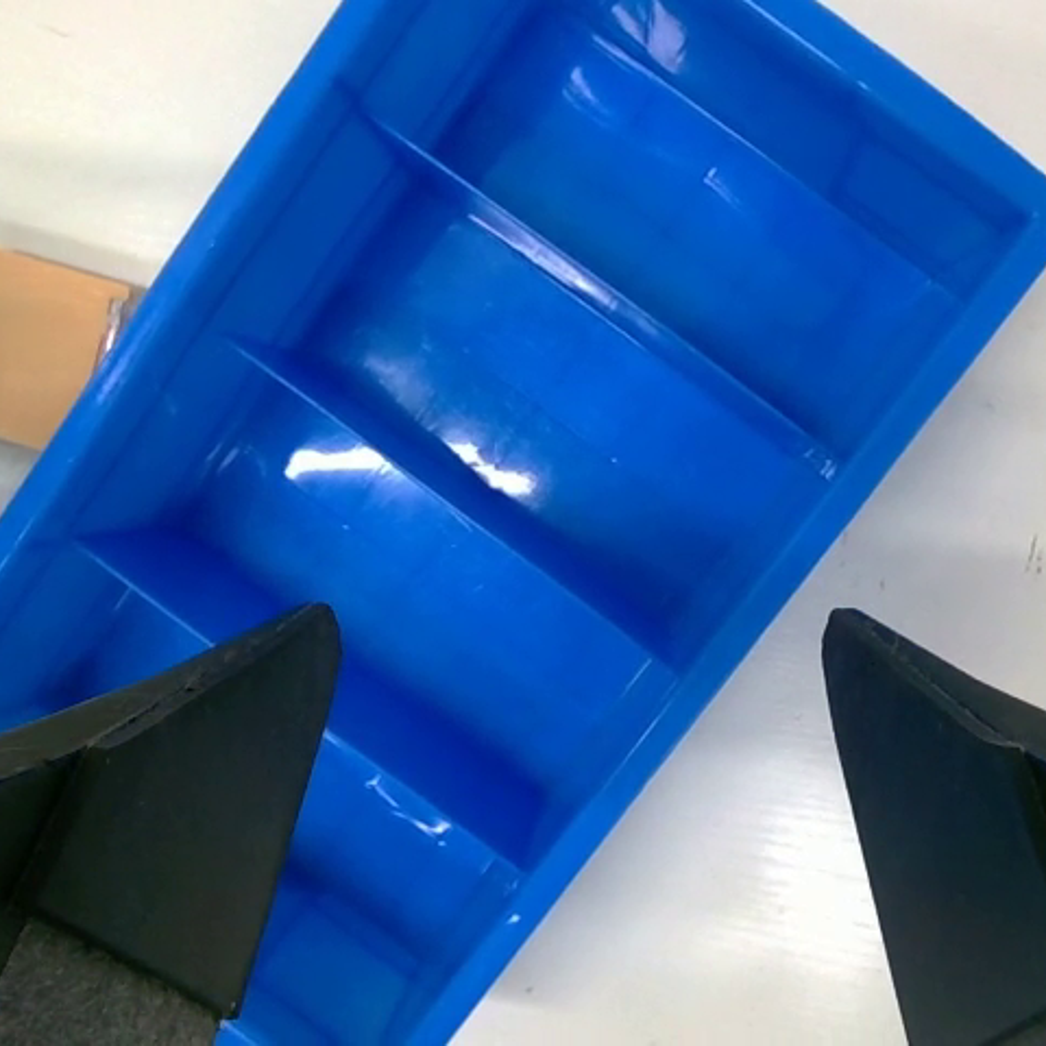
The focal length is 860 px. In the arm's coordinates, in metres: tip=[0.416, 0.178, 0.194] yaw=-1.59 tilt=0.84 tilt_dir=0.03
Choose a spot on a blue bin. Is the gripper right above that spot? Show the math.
Blue bin: pixel (563, 310)
Where the gripper would land: (625, 554)
Offset right in the image ~ -0.023 m
Offset up in the image ~ 0.091 m
Image right, in the arm's axes = (cos(yaw), sin(yaw)) = (cos(-1.59), sin(-1.59)) = (-0.019, -1.000)
Image up, in the arm's axes = (-sin(yaw), cos(yaw)) = (1.000, -0.019)
Move = offset right * image right + offset up * image up = -0.023 * (-0.019, -1.000) + 0.091 * (1.000, -0.019) = (0.091, 0.021) m
Target = tip + move = (0.416, 0.178) + (0.091, 0.021) = (0.507, 0.199) m
Distance to move = sqrt(0.091**2 + 0.021**2) = 0.093 m
Lined up (within 0.02 m)? 0.093 >= 0.02, so no
